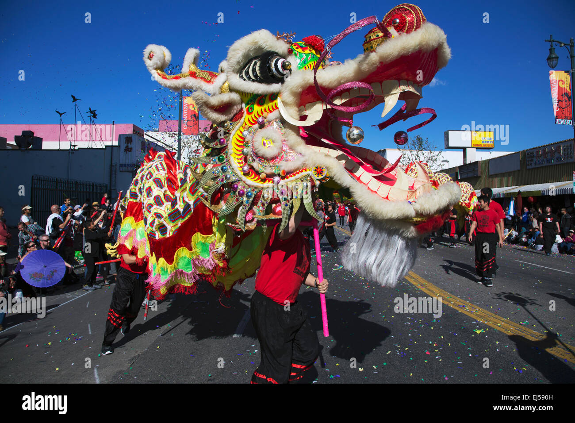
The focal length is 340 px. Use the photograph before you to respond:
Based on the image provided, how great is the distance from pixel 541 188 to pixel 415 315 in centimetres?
1694

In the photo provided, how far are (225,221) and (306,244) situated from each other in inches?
27.5

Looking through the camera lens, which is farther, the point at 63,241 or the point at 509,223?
the point at 509,223

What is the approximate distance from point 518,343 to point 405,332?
1.19 m

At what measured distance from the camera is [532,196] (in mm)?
17922

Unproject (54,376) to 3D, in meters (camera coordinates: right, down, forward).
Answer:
(-2.35, 1.66, 3.42)

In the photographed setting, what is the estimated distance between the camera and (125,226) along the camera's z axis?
11.5 feet

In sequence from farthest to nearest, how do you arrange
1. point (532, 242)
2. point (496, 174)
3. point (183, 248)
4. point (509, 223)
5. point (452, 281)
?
point (496, 174) > point (509, 223) > point (532, 242) > point (452, 281) > point (183, 248)

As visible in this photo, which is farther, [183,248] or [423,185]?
[183,248]

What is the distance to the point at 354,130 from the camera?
2.07 meters

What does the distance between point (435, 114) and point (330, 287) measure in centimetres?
493

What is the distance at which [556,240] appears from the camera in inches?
476

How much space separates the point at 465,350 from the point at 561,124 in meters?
11.9

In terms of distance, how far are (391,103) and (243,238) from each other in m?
1.59

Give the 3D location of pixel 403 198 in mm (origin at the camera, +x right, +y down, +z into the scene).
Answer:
(654, -76, 1923)

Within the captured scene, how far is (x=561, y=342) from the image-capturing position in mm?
3820

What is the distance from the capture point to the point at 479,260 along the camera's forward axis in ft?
22.5

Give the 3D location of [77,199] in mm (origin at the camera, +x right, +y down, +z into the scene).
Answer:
(-10102, -564, 16375)

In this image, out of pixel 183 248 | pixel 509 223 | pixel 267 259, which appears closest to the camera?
pixel 267 259

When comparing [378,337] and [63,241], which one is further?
[63,241]

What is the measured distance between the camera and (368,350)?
3.68 meters

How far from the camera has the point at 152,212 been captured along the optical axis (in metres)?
2.88

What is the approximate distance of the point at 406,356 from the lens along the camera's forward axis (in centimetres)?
351
